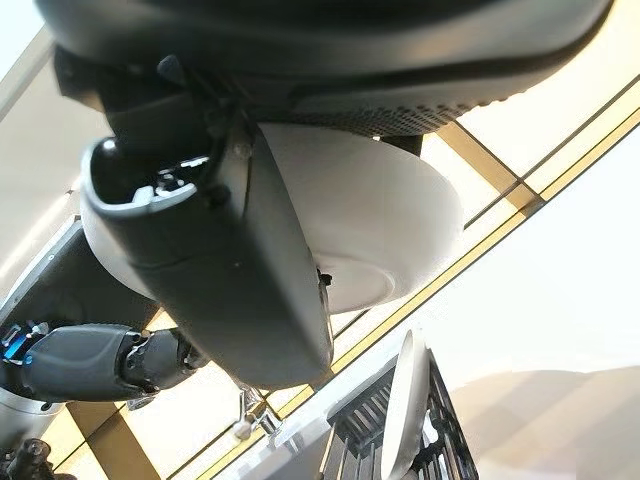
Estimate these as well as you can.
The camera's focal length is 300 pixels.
> please estimate depth for pixel x=83, y=279
Somewhere near 19.9 cm.
> In terms of distance from the camera, does pixel x=66, y=308 exceed pixel x=421, y=115? Answer yes or no.
Yes.
> please estimate depth for pixel x=279, y=371
Roughly 7.9 cm from the viewpoint.
> What distance is pixel x=14, y=417 from the camera at?
Close to 18.7 cm.
> Which lies at the greater depth: pixel x=113, y=365 or pixel x=418, y=106?
I'd go with pixel x=113, y=365.
> In the actual world, pixel x=113, y=365 is how far from pixel x=66, y=308?
roughly 5.2 cm
